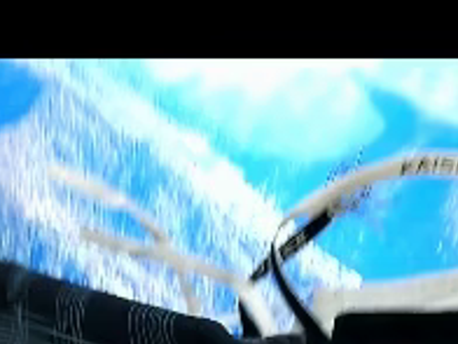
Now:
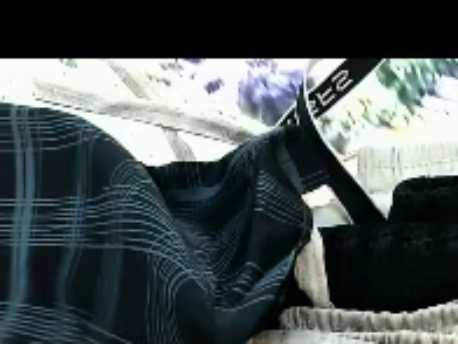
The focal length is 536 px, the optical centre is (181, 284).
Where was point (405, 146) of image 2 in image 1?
[342, 286]
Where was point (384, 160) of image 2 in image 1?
[329, 295]
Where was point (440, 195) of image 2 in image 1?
[364, 319]
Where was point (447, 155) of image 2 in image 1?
[371, 294]
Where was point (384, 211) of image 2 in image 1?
[329, 330]
